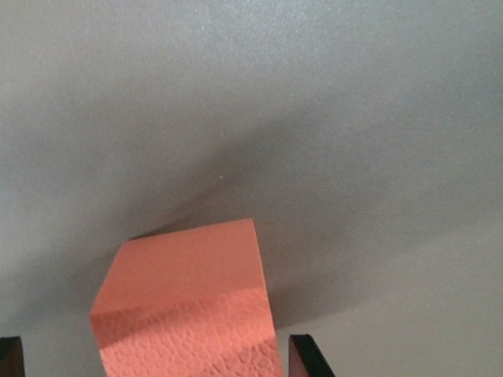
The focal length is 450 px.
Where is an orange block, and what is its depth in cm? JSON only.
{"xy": [182, 324], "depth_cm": 14.4}
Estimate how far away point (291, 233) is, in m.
0.199
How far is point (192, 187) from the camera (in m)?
0.196
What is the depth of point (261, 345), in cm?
14.5
